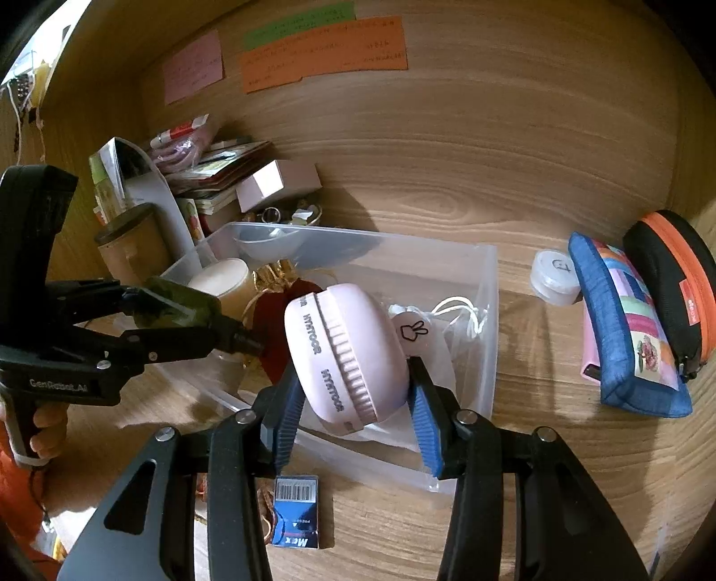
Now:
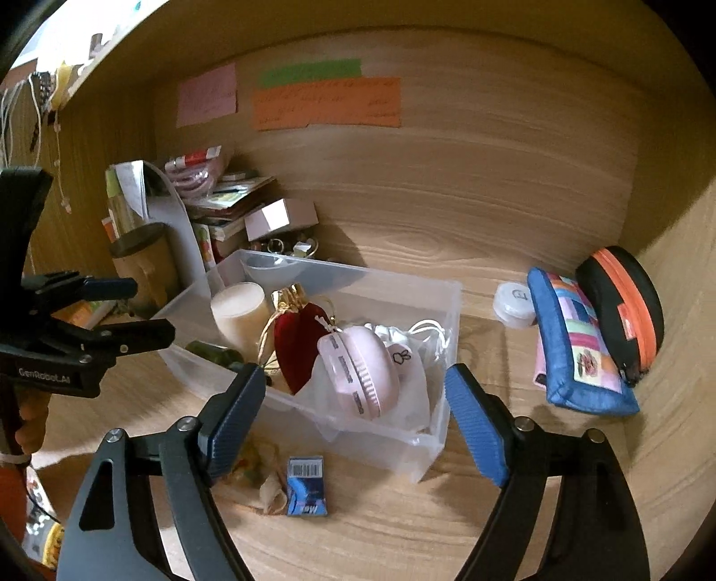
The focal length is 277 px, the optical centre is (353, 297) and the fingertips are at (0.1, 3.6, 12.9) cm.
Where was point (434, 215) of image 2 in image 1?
[454, 169]
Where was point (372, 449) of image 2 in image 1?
[380, 468]
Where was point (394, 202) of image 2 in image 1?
[407, 156]
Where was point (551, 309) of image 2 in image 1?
[601, 283]
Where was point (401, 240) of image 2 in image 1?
[417, 201]
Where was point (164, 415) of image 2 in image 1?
[147, 416]
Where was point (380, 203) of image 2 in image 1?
[390, 159]
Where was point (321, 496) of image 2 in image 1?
[313, 526]
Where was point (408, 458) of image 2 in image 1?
[426, 479]
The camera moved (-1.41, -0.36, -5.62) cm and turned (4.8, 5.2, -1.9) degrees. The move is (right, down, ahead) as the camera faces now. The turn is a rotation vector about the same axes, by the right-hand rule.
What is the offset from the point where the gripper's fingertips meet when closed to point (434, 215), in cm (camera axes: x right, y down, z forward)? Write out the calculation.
Match in image 1: (454, 169)
Lens distortion: too large to triangulate
Depth: about 32.5 cm
Right of the camera: about 10.1 cm
Down from the camera: about -10.3 cm
Offset = (right, down, depth) - fingertips = (10.1, -10.3, 32.5) - (0.1, 3.6, 12.9) = (10.0, -13.9, 19.6) cm
Would closing now pinch that exact spot? no
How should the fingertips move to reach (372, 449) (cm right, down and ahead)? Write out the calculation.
Match in image 1: (380, 468)
Lens distortion: too large to triangulate
Depth: about 15.6 cm
Right of the camera: about 1.2 cm
Down from the camera: about 9.6 cm
Offset = (right, down, depth) - fingertips = (1.2, 9.6, 15.6) - (0.1, 3.6, 12.9) = (1.1, 6.0, 2.7) cm
Would closing now pinch that exact spot? no
